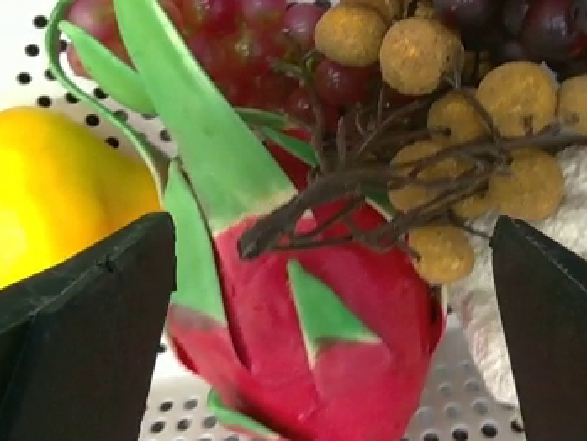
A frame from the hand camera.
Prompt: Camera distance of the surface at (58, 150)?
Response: approximately 0.232 m

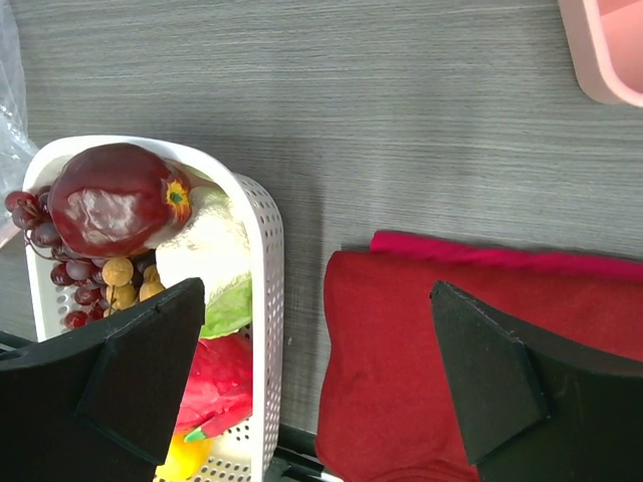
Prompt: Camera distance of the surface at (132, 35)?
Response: approximately 0.368 m

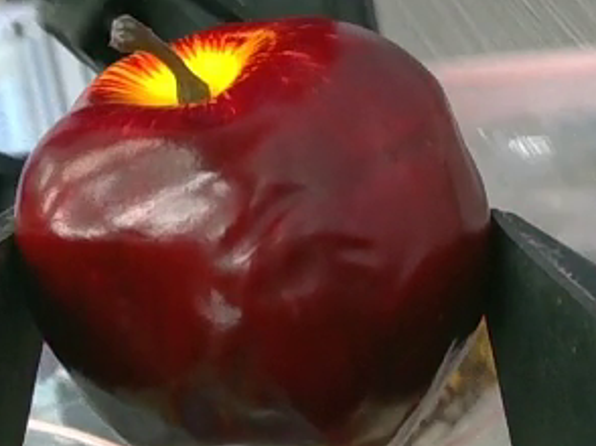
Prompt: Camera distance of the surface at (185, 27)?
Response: approximately 0.167 m

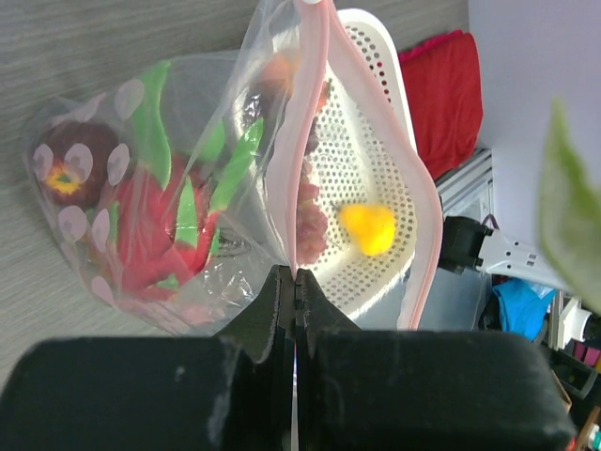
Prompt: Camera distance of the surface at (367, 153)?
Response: approximately 0.547 m

